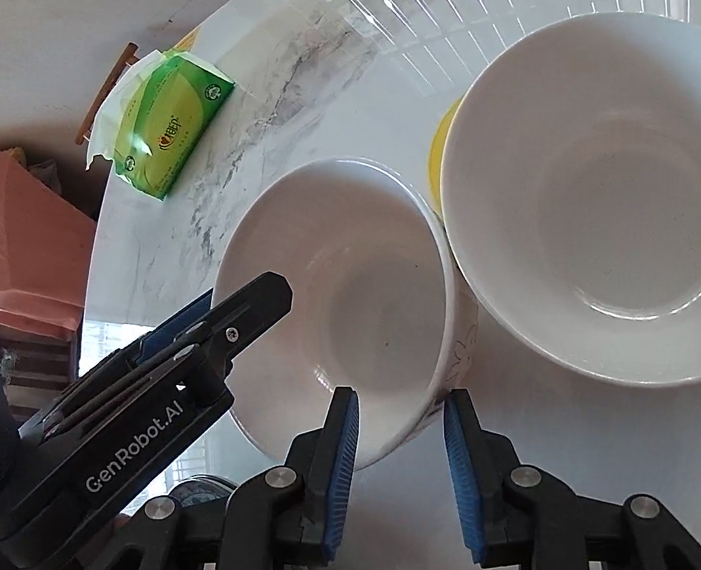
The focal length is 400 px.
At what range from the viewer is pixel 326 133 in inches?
9.65

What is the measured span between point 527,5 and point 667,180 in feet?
0.44

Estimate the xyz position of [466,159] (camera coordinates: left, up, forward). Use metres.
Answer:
(-0.035, 0.039, 0.118)

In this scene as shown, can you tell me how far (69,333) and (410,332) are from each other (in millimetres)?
2598

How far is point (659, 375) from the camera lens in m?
0.07

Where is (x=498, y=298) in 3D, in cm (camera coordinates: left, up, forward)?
(-3.9, -0.3, 10.3)

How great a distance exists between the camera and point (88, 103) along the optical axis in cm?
133.1

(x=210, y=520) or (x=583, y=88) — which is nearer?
(x=210, y=520)

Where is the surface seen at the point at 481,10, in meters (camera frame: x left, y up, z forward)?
(-0.072, 0.165, 0.191)

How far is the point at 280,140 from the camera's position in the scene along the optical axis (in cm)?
27.2

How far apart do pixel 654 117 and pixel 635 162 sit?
20 mm

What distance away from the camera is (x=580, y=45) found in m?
0.10

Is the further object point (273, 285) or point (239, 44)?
point (239, 44)

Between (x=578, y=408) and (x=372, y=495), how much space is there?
0.11 meters

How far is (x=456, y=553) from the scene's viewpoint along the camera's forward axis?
149 mm

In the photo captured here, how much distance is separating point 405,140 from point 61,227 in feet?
7.09

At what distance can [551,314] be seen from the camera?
11.2cm

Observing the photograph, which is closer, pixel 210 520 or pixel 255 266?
pixel 210 520

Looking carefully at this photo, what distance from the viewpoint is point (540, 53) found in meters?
0.11

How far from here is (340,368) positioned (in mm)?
193

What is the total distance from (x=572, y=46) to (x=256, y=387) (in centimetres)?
18.5

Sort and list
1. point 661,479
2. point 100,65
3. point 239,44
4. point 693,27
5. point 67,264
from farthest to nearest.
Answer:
point 67,264 → point 100,65 → point 239,44 → point 661,479 → point 693,27

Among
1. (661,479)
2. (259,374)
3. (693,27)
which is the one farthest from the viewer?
(259,374)
